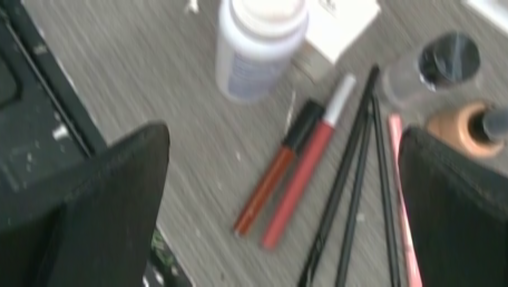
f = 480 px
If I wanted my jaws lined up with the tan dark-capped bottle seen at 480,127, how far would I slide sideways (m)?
Roughly 0.121 m right.

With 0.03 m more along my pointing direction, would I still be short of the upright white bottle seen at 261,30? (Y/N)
Y.

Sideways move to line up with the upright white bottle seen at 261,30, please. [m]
0.009 m left, more or less.

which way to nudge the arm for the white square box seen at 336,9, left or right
Confirmed: right.

